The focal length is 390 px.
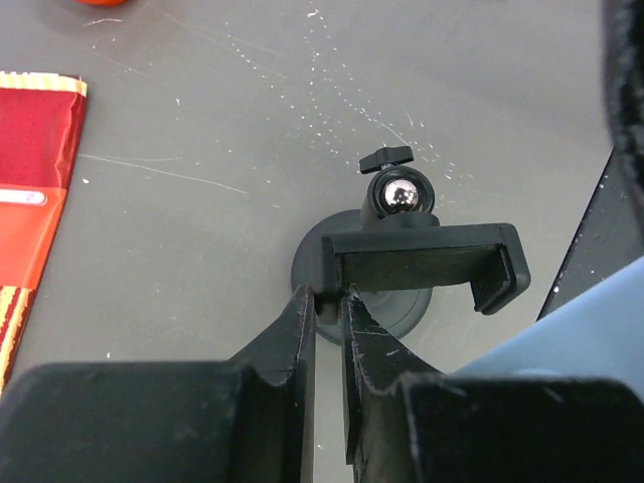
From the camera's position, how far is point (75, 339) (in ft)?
1.059

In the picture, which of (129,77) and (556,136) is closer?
(556,136)

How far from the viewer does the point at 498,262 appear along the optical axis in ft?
0.455

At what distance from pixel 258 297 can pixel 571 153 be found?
0.300 meters

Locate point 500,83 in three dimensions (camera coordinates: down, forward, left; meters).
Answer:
(-0.149, 0.365, -0.162)

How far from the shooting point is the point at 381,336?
3.64 inches

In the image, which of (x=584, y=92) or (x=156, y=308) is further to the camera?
(x=584, y=92)

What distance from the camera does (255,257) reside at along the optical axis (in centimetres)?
33.4

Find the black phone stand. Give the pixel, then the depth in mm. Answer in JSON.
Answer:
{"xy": [418, 257], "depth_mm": 138}

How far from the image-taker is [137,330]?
323mm

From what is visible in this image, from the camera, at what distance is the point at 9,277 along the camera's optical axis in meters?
0.330

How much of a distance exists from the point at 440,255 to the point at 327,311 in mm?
44

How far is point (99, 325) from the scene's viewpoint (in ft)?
1.066

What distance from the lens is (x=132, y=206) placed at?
351 mm

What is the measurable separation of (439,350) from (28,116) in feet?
1.386

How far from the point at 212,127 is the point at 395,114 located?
17.1cm

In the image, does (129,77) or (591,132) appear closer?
(591,132)

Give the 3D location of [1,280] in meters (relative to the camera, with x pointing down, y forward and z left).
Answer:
(0.032, 0.329, 0.276)
